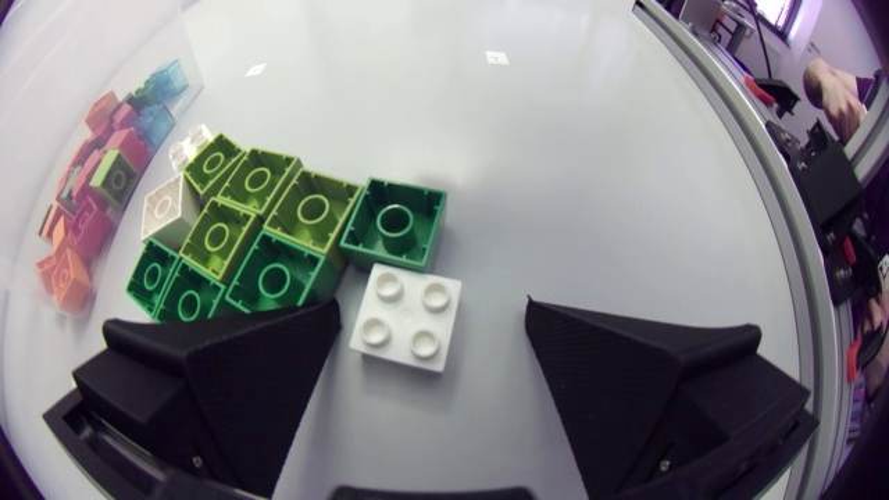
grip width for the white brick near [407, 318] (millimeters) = 31
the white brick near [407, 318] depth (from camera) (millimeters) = 98
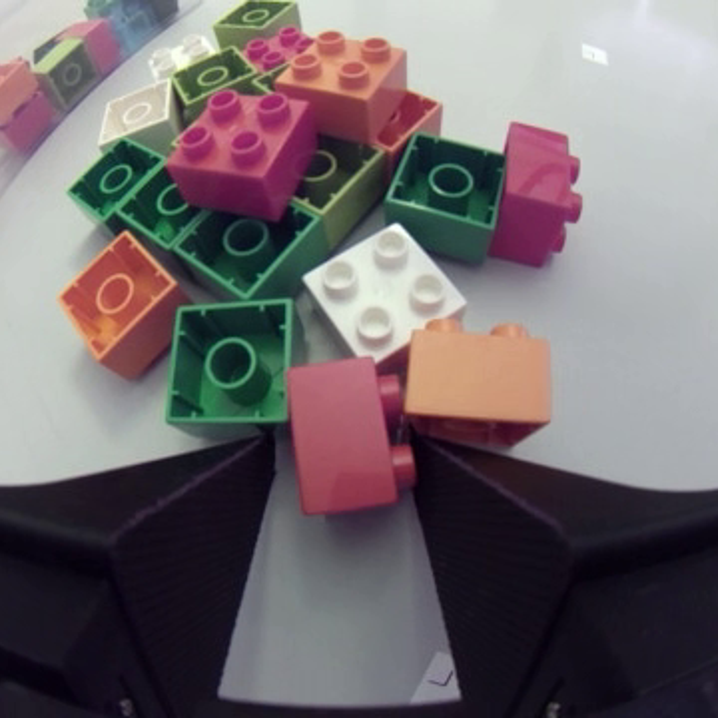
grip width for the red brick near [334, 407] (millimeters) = 21
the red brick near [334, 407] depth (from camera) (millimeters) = 98
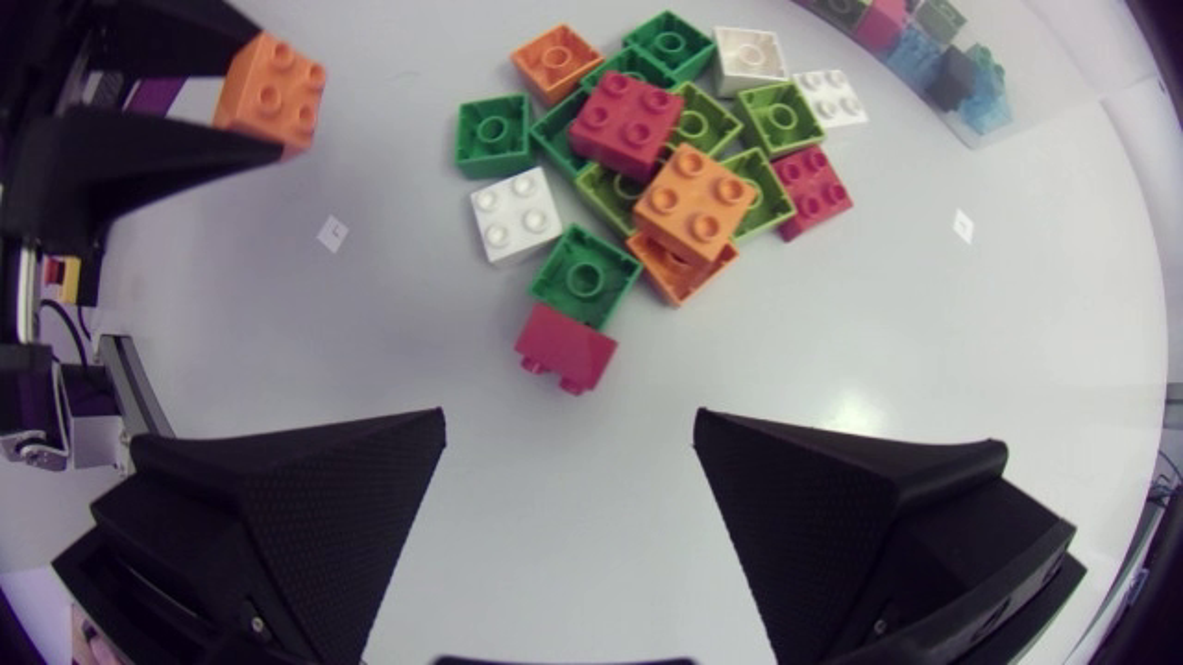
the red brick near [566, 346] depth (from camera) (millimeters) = 144
